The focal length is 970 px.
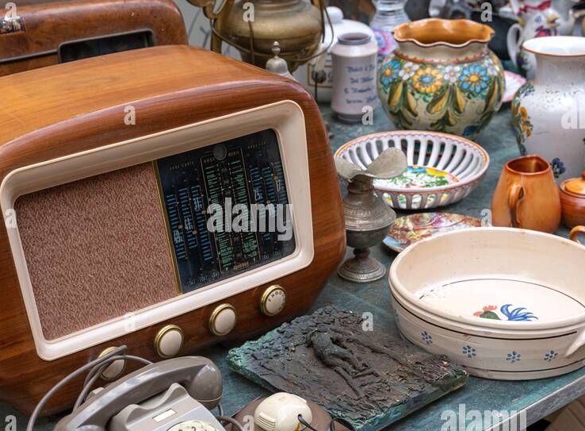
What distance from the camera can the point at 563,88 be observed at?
5.88 ft

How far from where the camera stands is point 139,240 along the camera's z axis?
1.23 meters

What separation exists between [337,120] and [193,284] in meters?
0.96

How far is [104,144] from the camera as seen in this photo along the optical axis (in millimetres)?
1153

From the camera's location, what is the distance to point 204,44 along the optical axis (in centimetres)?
322

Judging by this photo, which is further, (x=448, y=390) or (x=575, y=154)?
(x=575, y=154)

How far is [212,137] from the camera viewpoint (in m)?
1.27

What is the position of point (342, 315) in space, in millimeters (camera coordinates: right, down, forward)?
(71, 143, 1398)

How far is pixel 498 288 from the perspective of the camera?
1492 mm

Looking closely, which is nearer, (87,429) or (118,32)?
(87,429)

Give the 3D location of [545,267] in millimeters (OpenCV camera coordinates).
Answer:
(384, 80, 1495)

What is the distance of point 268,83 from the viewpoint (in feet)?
4.28

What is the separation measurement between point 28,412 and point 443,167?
0.98m

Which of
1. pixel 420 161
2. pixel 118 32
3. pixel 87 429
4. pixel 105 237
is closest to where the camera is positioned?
pixel 87 429

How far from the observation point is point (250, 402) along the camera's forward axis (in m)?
1.26

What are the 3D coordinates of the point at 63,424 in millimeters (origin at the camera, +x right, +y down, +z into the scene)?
(-245, 223, 1027)

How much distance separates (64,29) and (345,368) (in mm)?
695

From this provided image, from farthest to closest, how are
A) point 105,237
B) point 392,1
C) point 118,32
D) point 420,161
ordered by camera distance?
point 392,1, point 420,161, point 118,32, point 105,237

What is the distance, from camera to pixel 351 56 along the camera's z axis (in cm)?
209

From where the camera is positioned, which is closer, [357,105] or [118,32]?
[118,32]

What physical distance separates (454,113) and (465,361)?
0.72 m

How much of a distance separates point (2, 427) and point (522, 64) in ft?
4.93

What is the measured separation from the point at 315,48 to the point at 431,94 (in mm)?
242
